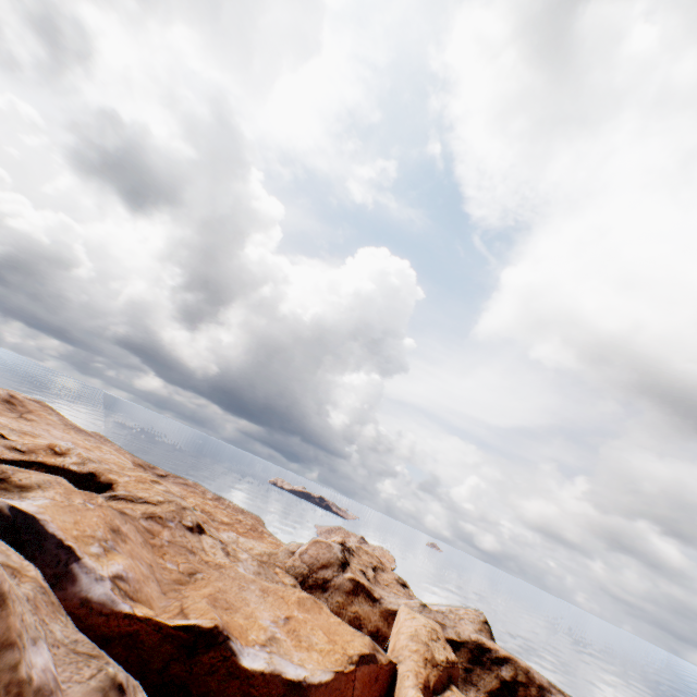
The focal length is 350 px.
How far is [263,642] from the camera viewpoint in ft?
67.0

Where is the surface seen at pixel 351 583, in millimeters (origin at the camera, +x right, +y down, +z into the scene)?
(306, 26348, 39125)

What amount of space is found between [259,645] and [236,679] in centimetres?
241

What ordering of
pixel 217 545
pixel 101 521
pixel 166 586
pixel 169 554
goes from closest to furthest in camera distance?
pixel 101 521, pixel 166 586, pixel 169 554, pixel 217 545

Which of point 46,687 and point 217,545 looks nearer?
point 46,687

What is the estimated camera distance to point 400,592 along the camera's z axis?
50.5 meters

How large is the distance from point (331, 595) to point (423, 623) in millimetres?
11540

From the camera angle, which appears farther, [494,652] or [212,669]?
[494,652]

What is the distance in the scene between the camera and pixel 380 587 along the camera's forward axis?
44.2 m

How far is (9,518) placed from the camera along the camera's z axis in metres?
15.7

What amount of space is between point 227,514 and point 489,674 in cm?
3653

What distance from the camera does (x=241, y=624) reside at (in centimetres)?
2048

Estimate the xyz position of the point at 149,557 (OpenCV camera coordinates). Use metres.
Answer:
(-12.89, 13.53, 22.61)

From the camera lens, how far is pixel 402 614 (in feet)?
108

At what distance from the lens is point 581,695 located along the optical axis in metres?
68.0

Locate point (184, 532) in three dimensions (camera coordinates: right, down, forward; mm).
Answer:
(-13433, 15040, 28562)

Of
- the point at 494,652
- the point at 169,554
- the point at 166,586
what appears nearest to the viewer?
the point at 166,586

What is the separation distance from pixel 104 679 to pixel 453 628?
36482 mm

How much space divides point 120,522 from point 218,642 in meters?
9.58

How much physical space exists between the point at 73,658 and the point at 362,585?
110 ft

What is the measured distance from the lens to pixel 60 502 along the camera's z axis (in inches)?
740

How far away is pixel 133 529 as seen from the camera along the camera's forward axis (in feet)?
75.7
